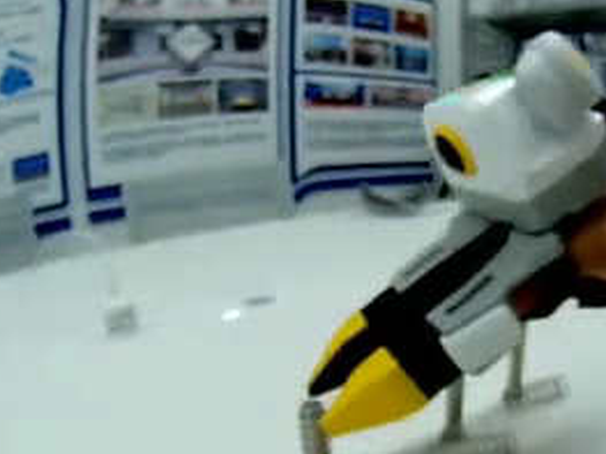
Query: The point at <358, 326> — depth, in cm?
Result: I'd say 24.5 cm.
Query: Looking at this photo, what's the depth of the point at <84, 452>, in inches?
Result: Looks like 11.3 in.
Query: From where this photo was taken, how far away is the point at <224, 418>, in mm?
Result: Around 322 mm.
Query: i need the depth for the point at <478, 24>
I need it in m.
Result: Around 2.911 m.
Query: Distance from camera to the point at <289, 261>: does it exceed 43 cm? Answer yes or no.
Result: yes
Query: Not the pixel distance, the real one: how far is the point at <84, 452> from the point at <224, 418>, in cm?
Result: Estimated: 10.6 cm.
